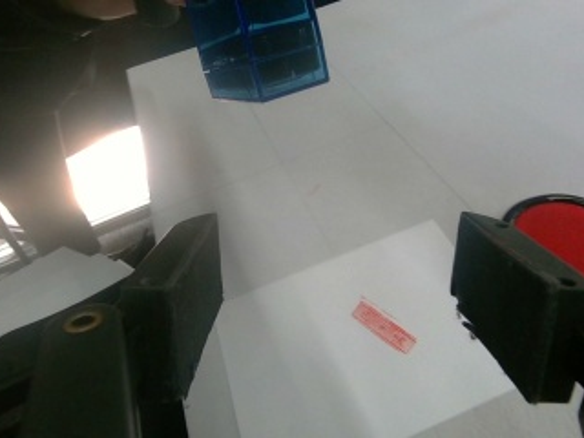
Query: How far is the surface at (340, 24) beyond the surface at (466, 391) as seen from the camera? Give it in cm. Leave out the unit.
Result: 26.3
Query: In this picture, how far from the camera is the surface at (6, 137)? Give it in cm. Leave out the unit.
Result: 35.1
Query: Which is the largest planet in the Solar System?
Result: Jupiter
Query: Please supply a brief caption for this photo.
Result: Gripper jaws above a marked white sheet
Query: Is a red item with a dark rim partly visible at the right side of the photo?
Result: Yes, it is.
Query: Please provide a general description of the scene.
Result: Two dark gripper jaws extend over a pale work surface on which a white sheet with a rectangular red mark lies. A translucent blue object appears at the top, and a red item with a dark rim is partly visible at the right. Bright light enters from the left.
